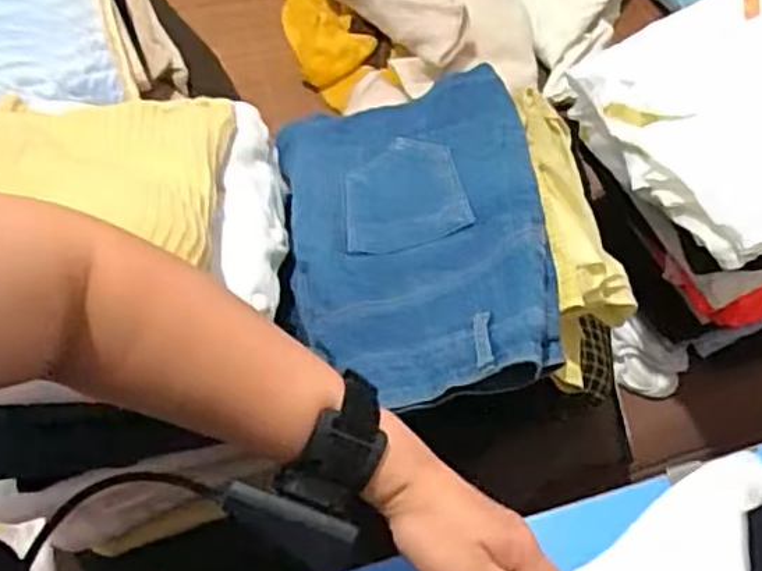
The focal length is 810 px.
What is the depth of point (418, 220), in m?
0.596
